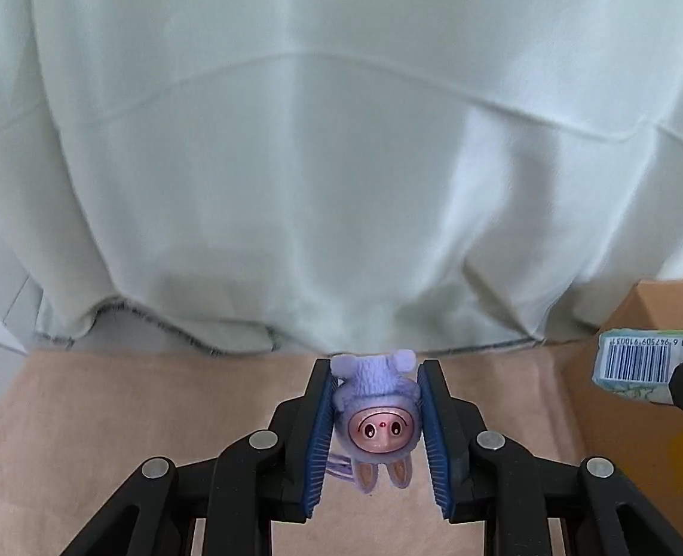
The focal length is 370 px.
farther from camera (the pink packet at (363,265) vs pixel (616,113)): Not found
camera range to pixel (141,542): 0.047 m
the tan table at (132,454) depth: 0.273 m
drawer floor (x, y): Drawer floor not visible
